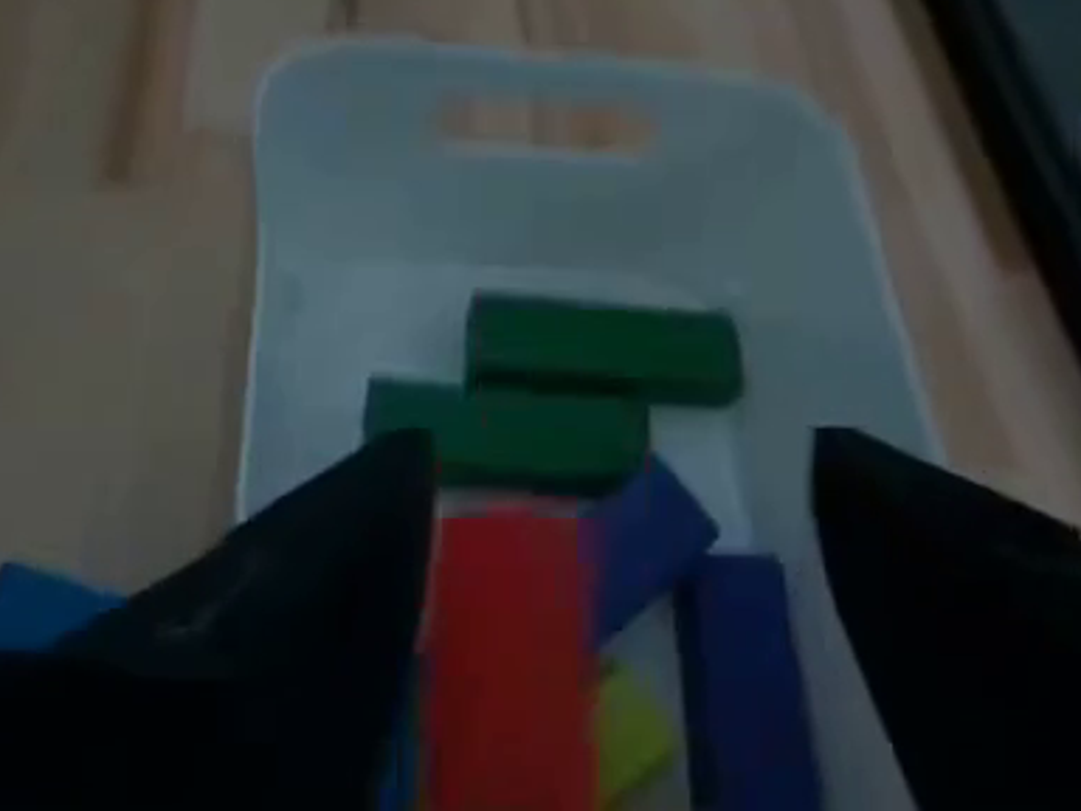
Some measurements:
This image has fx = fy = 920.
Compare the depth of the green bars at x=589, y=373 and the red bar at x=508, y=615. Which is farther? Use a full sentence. Between the green bars at x=589, y=373 and the red bar at x=508, y=615, the object deeper in the scene is the green bars.
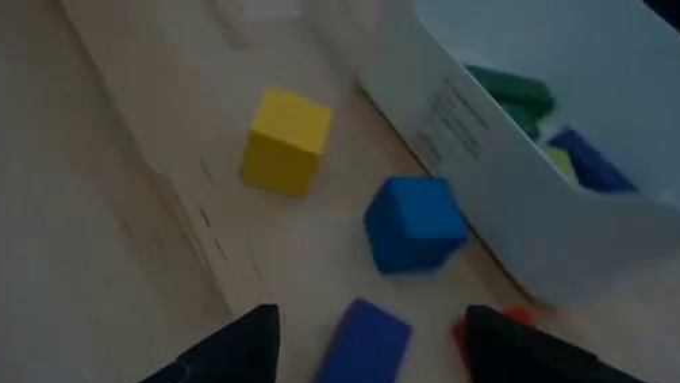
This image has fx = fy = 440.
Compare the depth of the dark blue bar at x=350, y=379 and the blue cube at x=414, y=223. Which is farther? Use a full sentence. Between the dark blue bar at x=350, y=379 and the blue cube at x=414, y=223, the object deeper in the scene is the blue cube.
